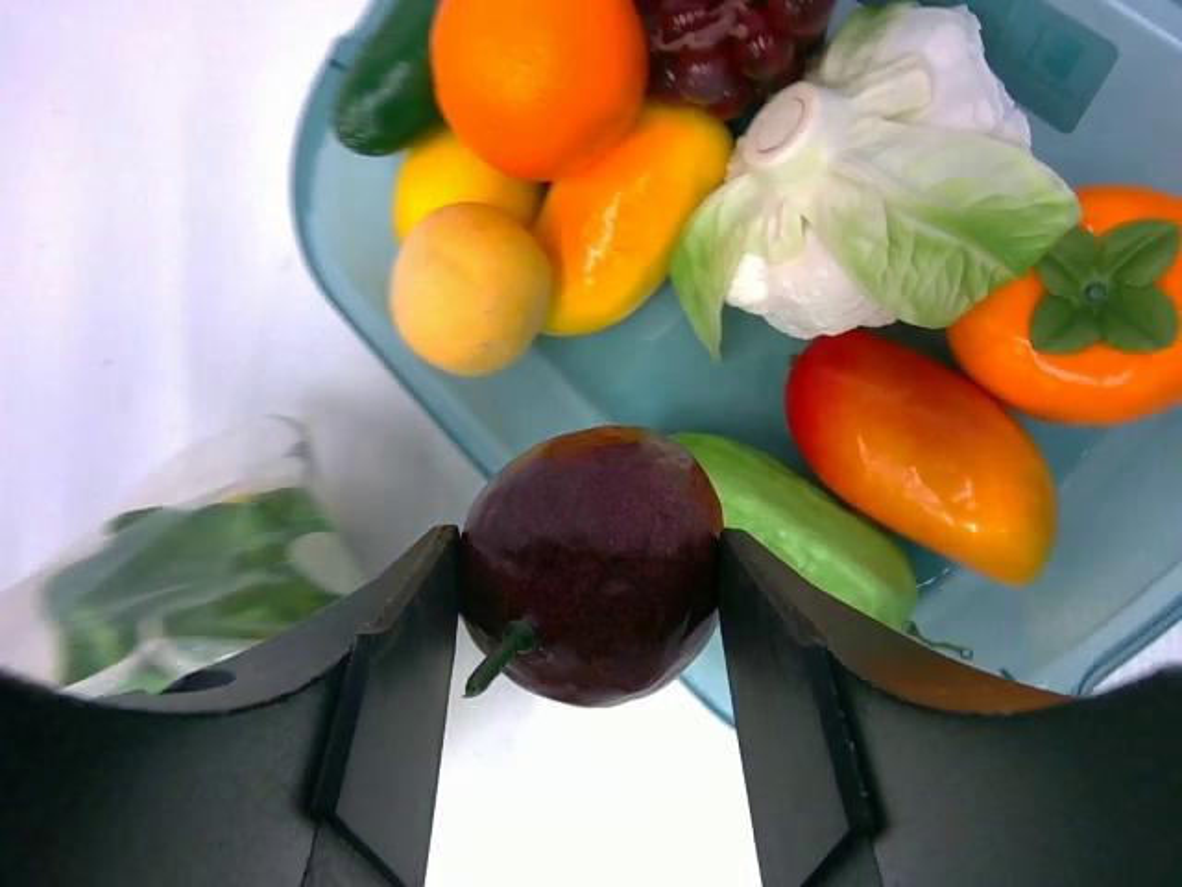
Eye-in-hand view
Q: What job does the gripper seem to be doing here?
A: Picking up or sorting produce
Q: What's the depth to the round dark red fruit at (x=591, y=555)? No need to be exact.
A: The distance between the lens and the round dark red fruit at (x=591, y=555) is 129 mm.
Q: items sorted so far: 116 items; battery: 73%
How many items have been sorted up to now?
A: So far, 116 items have been sorted.
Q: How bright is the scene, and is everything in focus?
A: Brightly lit, with some blurry areas
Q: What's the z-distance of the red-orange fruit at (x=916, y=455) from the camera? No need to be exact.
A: The red-orange fruit at (x=916, y=455) appears at a camera distance of 250 mm.
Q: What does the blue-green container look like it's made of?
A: It looks like it's made of smooth plastic.
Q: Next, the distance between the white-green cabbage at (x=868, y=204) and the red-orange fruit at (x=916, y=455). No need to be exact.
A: Measured in 3D, the distance from the white-green cabbage at (x=868, y=204) to the red-orange fruit at (x=916, y=455) is 87 mm.
